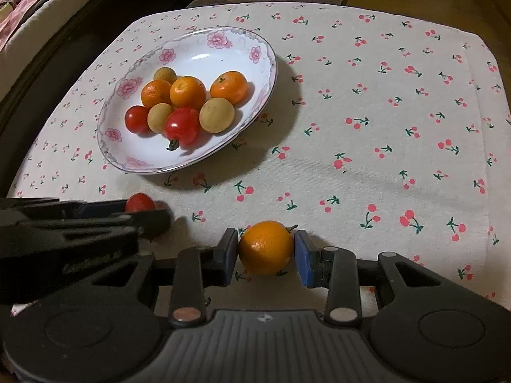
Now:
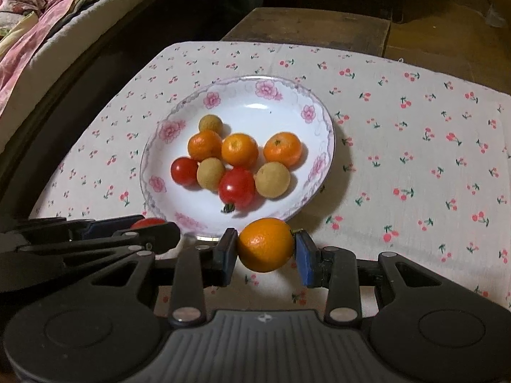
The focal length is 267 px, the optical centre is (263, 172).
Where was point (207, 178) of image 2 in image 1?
[155, 121]
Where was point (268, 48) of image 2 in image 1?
[226, 8]
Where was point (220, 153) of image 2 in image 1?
[169, 98]
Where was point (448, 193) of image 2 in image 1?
[408, 121]
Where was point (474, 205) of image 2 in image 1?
[439, 133]
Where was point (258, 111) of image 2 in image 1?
[209, 60]
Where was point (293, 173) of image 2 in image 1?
[239, 109]
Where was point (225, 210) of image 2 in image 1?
[170, 147]
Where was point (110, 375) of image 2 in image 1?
on the gripper
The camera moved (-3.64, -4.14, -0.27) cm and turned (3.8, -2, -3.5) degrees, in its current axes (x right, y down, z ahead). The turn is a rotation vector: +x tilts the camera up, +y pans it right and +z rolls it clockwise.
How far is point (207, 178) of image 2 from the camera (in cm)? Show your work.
In image 1: (155, 121)
Lens distortion: too large to triangulate
Estimated depth: about 22.8 cm
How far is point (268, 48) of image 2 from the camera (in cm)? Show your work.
In image 1: (226, 8)
Lens distortion: too large to triangulate
Estimated depth: about 35.4 cm
